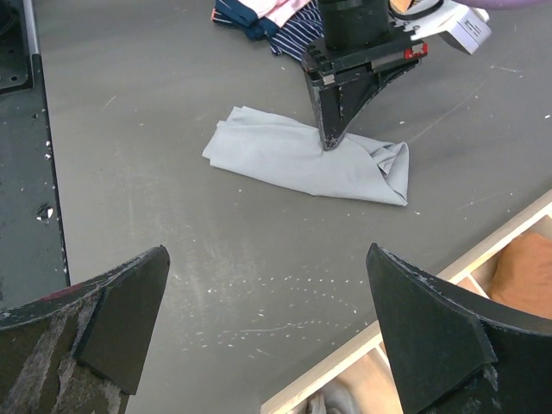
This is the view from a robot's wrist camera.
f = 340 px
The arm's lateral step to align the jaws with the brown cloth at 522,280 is 8.9 in right.
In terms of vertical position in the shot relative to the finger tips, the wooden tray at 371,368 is further down.
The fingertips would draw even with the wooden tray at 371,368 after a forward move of 0.4 in.
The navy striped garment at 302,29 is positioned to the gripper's right.
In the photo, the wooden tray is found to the right of the gripper.
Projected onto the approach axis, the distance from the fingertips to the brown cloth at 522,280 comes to 2.5 in.
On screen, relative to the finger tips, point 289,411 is lower.
